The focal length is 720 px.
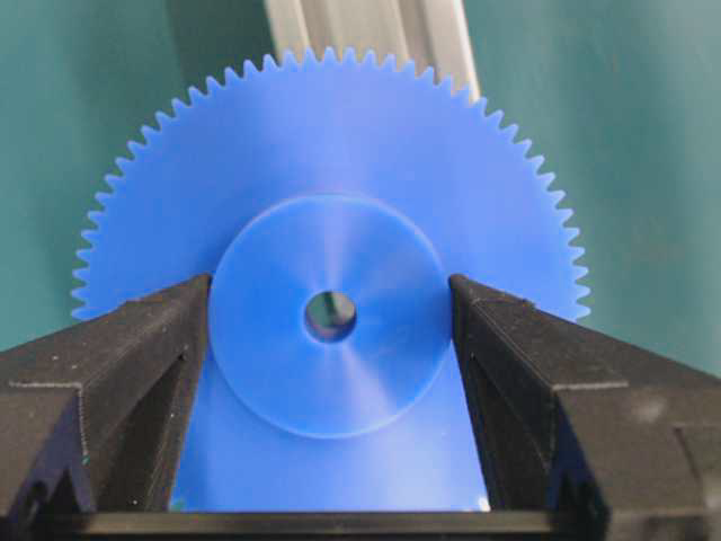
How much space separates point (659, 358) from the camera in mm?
109

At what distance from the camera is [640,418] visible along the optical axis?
0.091m

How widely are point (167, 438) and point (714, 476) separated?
0.318 ft

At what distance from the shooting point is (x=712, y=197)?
0.231 metres

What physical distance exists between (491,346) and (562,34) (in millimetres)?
136

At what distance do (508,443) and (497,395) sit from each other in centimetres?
1.2

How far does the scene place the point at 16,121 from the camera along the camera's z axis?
25.9 cm

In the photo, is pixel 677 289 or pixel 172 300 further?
pixel 677 289

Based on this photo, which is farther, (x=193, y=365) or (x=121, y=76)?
(x=121, y=76)

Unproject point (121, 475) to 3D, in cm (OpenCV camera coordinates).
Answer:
(-3.9, 3.6, 12.4)

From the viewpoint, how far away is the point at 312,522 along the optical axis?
7.9 centimetres

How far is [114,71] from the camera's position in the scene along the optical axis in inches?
9.87

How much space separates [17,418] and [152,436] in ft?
0.153

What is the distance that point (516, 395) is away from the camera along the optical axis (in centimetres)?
11.3

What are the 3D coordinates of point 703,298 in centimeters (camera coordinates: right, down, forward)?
(11.9, 1.1, 23.9)

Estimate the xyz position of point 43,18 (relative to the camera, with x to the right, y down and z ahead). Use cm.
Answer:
(-10.8, -8.8, 25.3)

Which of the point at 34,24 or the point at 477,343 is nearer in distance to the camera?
the point at 477,343

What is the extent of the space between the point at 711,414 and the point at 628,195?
156 mm

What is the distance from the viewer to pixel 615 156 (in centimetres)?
23.2

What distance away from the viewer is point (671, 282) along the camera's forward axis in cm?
24.0

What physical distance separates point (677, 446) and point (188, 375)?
0.323 feet
